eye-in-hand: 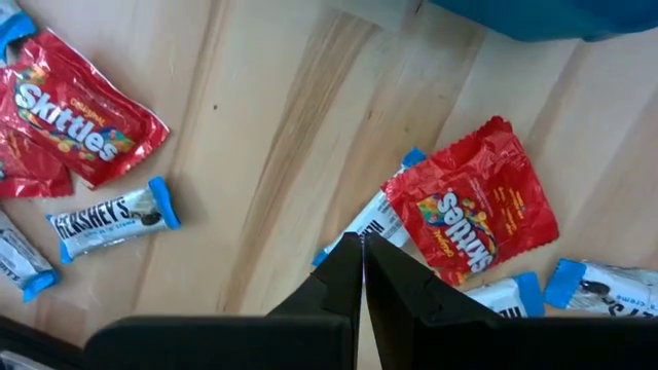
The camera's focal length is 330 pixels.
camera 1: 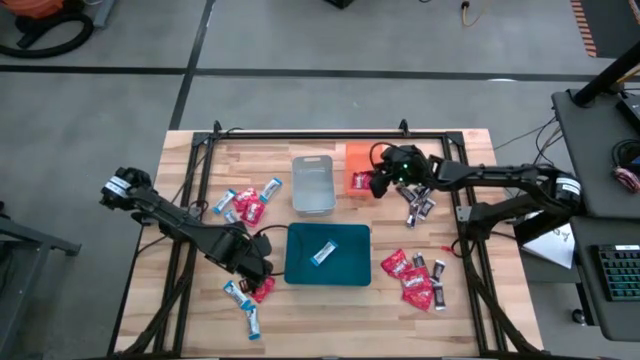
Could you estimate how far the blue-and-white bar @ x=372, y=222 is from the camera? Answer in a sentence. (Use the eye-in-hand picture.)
From where the picture was taken, the blue-and-white bar @ x=372, y=222 is about 18.9 centimetres away.
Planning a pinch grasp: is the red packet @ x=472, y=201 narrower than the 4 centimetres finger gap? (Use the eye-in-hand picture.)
No.
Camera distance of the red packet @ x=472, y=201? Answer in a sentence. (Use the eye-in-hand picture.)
The camera sees the red packet @ x=472, y=201 at a depth of 17.5 centimetres.
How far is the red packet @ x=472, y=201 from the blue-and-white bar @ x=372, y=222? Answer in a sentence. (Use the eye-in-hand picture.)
The estimated distance from the blue-and-white bar @ x=372, y=222 to the red packet @ x=472, y=201 is 5.4 centimetres.
